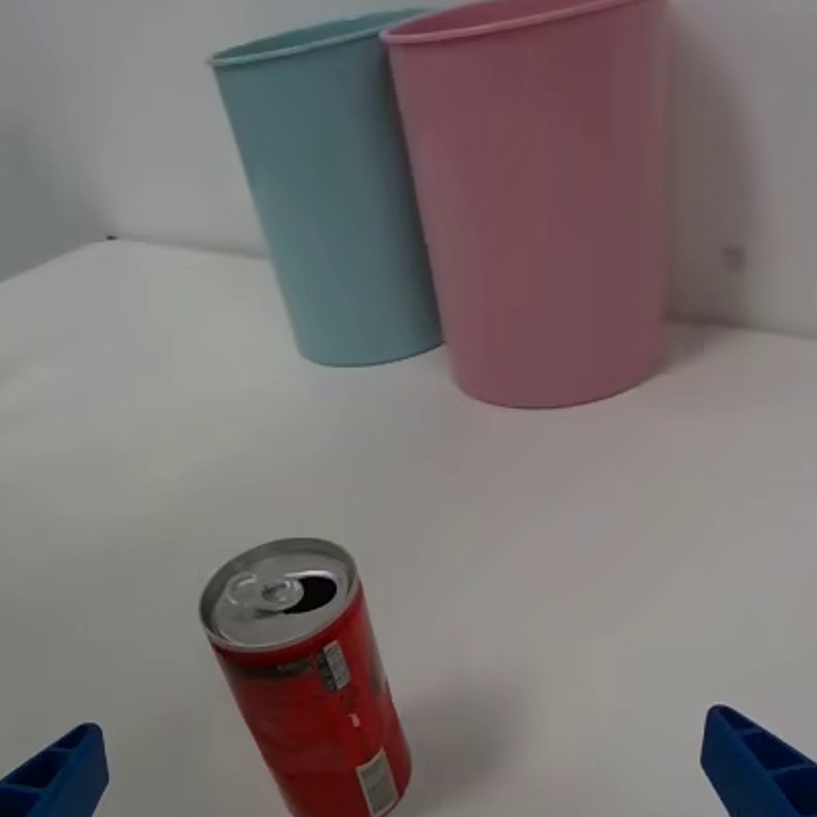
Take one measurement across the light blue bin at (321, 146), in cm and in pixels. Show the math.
Actual size ≈ 26.4 cm
Edges: (309, 28), (371, 361)
Size in the image = √((371 − 309)² + (361 − 28)²) = 339 px
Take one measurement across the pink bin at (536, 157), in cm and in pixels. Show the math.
Actual size ≈ 14.5 cm
Edges: (423, 223), (665, 175)
Size in the image = √((665 − 423)² + (223 − 175)²) = 247 px
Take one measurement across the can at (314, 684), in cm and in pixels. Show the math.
Actual size ≈ 4.8 cm
Edges: (240, 710), (380, 663)
Size in the image = √((380 − 240)² + (710 − 663)²) = 148 px
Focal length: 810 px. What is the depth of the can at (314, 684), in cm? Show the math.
Depth = focal length × actual size ÷ size in the image = 810 × 4.8 ÷ 148 = 26.3 cm
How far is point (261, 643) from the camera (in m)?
0.24
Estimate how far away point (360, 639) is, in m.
0.26
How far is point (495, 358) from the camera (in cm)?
51.6
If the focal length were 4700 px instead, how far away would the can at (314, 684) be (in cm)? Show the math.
Depth = focal length × actual size ÷ size in the image = 4700 × 4.8 ÷ 148 = 152.4 cm
